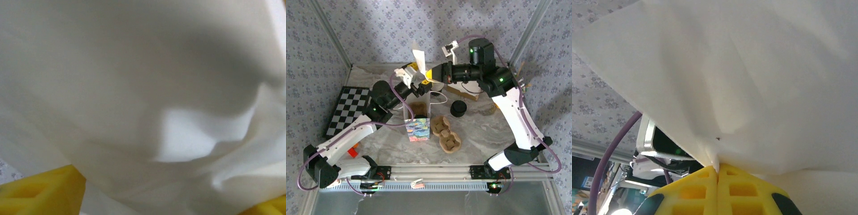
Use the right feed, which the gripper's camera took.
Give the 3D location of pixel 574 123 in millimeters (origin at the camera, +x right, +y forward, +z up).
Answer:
(-517, 635, -56)

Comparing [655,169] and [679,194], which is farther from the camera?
[655,169]

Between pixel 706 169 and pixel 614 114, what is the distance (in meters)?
0.660

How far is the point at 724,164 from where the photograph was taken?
9.4 centimetres

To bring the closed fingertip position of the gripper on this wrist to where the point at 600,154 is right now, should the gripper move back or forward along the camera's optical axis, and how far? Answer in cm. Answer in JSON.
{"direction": "forward", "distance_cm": 58.9}

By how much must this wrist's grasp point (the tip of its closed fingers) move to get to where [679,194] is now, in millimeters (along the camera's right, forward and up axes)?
(-15, -28, 3)

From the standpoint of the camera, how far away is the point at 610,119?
2.106 ft

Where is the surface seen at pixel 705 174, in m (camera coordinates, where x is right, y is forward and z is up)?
(-0.005, 0.080, -0.031)

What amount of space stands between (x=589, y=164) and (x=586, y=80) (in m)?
0.402

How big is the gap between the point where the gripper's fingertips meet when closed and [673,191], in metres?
0.033

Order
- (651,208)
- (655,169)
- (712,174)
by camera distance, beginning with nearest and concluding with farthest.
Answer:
(651,208) → (712,174) → (655,169)

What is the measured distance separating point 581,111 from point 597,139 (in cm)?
12.8

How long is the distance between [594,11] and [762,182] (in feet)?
2.198

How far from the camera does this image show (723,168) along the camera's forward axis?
8.5cm

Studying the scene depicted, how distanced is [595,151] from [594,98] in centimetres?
22.5

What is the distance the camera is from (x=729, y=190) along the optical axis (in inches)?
2.65

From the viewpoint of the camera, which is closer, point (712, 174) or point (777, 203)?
point (777, 203)

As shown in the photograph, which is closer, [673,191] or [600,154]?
[673,191]

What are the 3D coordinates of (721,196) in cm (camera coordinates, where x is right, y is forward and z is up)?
(0.2, 6.1, -3.1)

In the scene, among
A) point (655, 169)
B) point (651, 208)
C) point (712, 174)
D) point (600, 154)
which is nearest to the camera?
point (651, 208)

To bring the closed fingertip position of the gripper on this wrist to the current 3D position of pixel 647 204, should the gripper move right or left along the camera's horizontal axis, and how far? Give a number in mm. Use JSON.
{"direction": "left", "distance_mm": 24}

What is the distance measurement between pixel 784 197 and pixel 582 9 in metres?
0.695

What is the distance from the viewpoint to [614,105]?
61.8 cm

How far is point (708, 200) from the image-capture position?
59 mm

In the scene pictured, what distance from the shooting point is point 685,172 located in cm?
27.5

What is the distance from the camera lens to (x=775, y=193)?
6.3cm

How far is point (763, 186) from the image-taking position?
68mm
